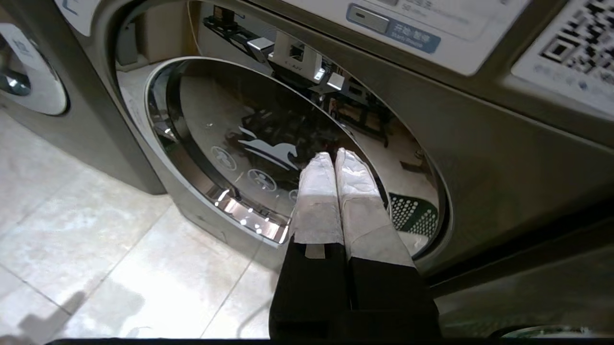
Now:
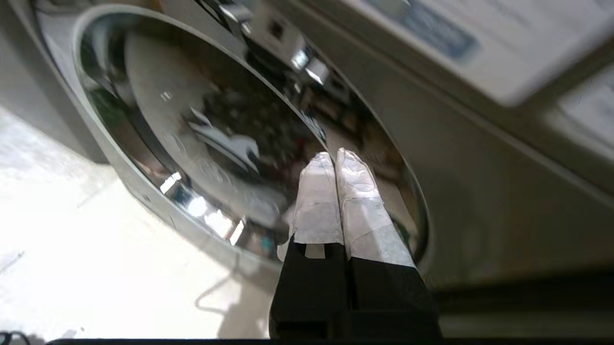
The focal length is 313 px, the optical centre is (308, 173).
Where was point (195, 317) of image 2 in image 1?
[254, 326]
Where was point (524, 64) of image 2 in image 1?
[476, 48]
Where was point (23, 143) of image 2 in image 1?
[93, 185]
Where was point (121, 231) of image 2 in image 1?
[180, 252]
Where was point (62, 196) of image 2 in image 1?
[128, 227]
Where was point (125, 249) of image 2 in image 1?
[186, 268]
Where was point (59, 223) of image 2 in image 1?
[128, 251]
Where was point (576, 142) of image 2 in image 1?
[531, 97]
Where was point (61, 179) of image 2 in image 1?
[125, 212]
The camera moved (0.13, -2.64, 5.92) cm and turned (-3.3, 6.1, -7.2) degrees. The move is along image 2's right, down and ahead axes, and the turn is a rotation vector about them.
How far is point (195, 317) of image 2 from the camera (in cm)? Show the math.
In image 1: (254, 326)
Lens distortion: small
With the camera's turn undone = (254, 326) rotated by (3.3, -6.1, 7.2) degrees = (203, 298)
Parallax in y = 298 − 317 = -19 px
Pixels from centre = 298 − 173 = 125 px
Depth = (focal length × move down − pixels from centre × move ahead) / parallax = (313 × (-2.64) − 125 × 5.92) / (-19) = (-826.32 − 740) / (-19) = -1566.32 / (-19) = 82.4 cm
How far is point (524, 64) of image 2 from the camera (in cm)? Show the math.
In image 1: (476, 48)
Lens distortion: small
With the camera's turn undone = (476, 48) rotated by (3.3, -6.1, 7.2) degrees = (453, 53)
Parallax in x = 453 − 524 = -71 px
Pixels from centre = 453 − 308 = 145 px
Depth = (focal length × move right − pixels from centre × move ahead) / parallax = (313 × 0.13 − 145 × 5.92) / (-71) = (40.69 − 858.4) / (-71) = -817.71 / (-71) = 11.5 cm
